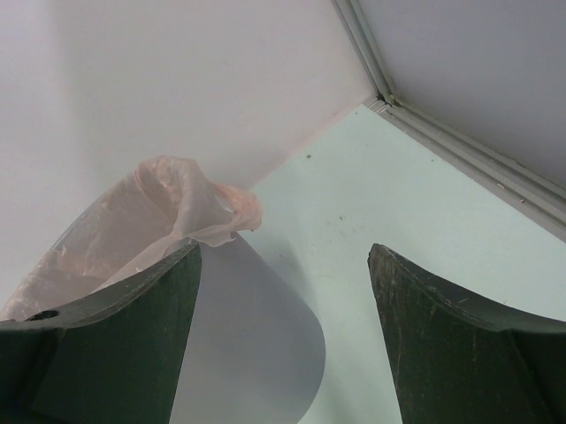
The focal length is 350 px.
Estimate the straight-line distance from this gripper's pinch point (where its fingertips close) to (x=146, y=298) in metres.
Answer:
0.07

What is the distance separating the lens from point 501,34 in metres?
0.35

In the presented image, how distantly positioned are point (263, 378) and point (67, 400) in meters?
0.29

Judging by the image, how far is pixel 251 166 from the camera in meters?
0.74

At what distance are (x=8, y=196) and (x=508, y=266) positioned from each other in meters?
0.80

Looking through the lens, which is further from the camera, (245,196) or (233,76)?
(233,76)

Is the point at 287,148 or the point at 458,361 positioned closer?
the point at 458,361

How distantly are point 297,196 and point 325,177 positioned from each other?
6.1cm

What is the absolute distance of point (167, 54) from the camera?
577 mm

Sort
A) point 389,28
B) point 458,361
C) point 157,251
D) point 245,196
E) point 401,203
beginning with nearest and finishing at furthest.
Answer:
1. point 458,361
2. point 157,251
3. point 245,196
4. point 401,203
5. point 389,28

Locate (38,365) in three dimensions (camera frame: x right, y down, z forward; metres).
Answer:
(-0.039, 0.024, 0.054)

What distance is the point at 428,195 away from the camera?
481 mm

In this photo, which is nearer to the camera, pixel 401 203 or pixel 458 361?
pixel 458 361

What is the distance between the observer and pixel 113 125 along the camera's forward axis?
0.61 meters

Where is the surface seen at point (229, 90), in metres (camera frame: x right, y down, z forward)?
(-0.107, -0.231, 0.640)

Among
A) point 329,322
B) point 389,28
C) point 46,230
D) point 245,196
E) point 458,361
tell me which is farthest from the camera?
point 46,230

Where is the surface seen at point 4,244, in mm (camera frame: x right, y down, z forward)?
(-557, 58, 674)

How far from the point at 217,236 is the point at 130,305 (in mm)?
183

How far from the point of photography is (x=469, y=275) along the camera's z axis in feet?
1.26

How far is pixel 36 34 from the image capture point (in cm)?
51.4

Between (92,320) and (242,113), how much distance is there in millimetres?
639

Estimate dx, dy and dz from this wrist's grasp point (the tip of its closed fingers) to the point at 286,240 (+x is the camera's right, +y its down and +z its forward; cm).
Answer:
(0.0, 2.7, 43.4)

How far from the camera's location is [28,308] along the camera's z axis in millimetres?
347

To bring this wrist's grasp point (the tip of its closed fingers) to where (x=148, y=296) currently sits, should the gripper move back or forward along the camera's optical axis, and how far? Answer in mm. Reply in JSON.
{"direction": "back", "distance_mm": 55}

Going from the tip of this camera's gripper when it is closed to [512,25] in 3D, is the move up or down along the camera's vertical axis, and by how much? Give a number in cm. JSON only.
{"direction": "up", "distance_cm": 20.0}

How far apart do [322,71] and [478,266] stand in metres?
0.47

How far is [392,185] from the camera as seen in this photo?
52.9 cm
